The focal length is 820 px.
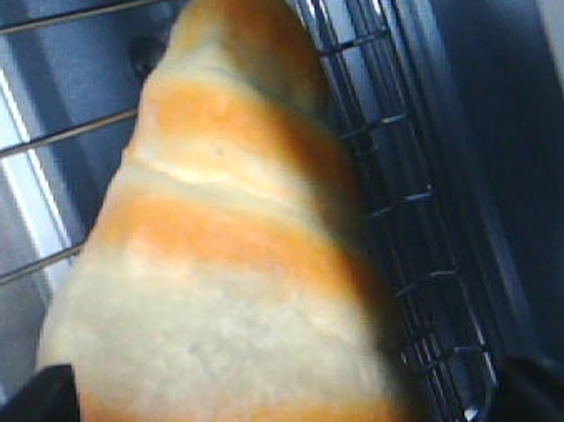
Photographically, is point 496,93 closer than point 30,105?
No

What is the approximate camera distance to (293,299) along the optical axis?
0.15 metres

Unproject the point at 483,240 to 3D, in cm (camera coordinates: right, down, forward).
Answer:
(7.9, 1.1, 32.2)

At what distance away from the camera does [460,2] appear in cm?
30.1

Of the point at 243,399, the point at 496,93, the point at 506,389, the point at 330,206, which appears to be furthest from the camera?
the point at 496,93

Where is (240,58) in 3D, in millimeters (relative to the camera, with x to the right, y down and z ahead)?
(-8, -31, 165)

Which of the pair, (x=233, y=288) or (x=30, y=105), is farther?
(x=30, y=105)

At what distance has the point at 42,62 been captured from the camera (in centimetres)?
21.9

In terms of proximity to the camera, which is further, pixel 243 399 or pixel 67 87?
pixel 67 87

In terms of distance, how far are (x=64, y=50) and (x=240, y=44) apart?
80 mm

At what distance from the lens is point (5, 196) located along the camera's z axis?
19.7 centimetres

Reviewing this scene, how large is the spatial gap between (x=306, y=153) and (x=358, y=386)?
0.05 m

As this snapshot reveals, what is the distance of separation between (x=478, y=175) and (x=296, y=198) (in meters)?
0.17

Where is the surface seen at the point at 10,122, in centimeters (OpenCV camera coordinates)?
(-6.7, -2.2, 20.3)

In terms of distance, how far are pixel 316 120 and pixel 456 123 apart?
153 millimetres

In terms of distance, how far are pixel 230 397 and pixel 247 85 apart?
0.06 meters

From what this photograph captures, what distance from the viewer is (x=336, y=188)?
0.17 meters

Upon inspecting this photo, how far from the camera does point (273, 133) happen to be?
159 millimetres

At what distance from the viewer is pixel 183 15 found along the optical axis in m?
0.17

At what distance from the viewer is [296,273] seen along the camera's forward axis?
0.15 meters

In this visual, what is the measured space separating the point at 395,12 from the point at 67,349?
0.21m

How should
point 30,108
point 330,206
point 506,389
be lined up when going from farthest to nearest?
point 30,108 > point 330,206 > point 506,389

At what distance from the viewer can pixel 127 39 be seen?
246mm
